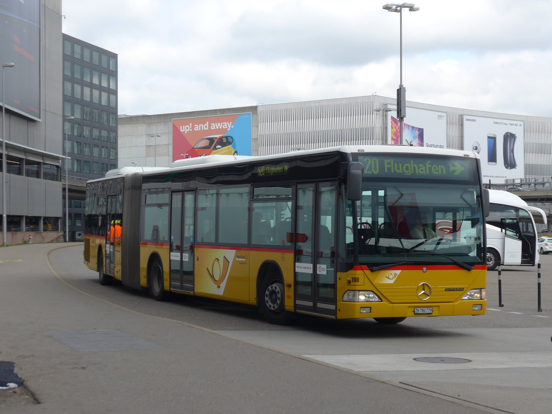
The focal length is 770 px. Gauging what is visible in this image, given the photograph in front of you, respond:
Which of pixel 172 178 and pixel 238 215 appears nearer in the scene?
pixel 238 215

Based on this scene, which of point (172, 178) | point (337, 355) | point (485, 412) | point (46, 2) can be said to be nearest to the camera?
point (485, 412)

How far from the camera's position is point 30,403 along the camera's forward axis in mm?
6637

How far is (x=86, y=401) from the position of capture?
22.1 feet

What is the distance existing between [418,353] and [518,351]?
1.46m

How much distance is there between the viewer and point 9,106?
194 feet

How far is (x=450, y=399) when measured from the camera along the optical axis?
22.7 ft

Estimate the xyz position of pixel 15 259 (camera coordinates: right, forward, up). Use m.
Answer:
(-12.47, 37.03, -2.50)

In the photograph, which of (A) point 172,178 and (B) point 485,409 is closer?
(B) point 485,409

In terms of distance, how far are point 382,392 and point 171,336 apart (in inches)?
175

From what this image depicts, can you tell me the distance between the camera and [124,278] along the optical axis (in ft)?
64.5

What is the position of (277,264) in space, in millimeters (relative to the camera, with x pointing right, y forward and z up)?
(19, 12680, -938)

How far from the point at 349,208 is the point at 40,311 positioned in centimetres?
651

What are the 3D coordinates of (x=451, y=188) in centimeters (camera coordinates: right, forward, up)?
(268, 1183, 28)

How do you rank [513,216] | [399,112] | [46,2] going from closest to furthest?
1. [399,112]
2. [513,216]
3. [46,2]

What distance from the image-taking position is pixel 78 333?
1127 centimetres

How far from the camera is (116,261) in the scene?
20.5m

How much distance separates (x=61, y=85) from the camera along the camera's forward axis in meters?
72.0

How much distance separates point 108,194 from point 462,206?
12.4 meters

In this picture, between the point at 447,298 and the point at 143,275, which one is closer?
the point at 447,298

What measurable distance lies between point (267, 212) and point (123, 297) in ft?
22.8

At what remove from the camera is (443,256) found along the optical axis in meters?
11.6

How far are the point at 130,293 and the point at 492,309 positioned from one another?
9078 millimetres
